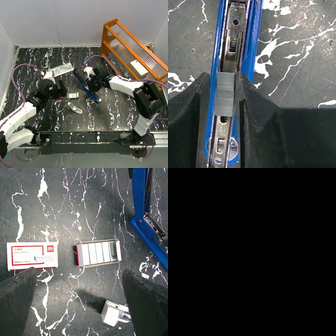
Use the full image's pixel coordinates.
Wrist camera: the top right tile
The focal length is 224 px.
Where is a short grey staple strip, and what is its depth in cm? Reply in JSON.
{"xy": [224, 89], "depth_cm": 15.1}
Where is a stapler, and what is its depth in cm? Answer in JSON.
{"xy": [249, 28], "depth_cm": 15.0}
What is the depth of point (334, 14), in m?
0.165
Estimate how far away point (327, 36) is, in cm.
16.9
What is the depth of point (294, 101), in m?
0.184
